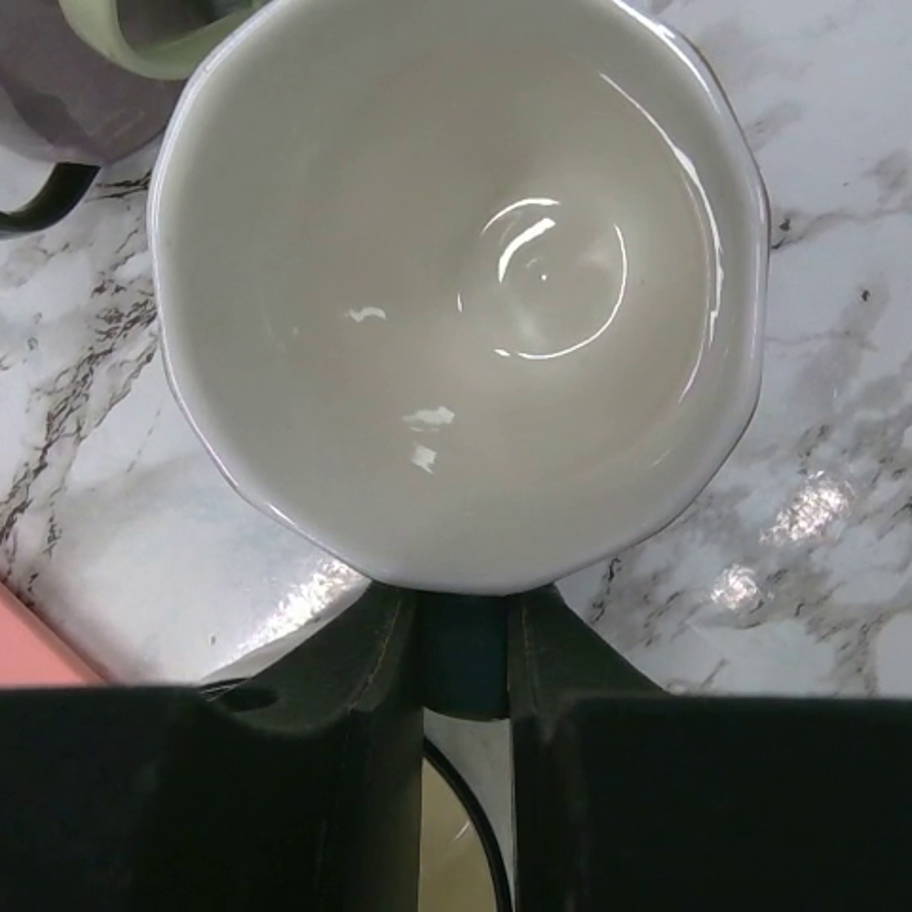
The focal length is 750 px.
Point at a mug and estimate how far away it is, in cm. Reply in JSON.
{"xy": [458, 232], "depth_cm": 11.4}
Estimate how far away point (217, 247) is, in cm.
10.1
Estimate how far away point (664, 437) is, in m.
0.10
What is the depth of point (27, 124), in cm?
18.5
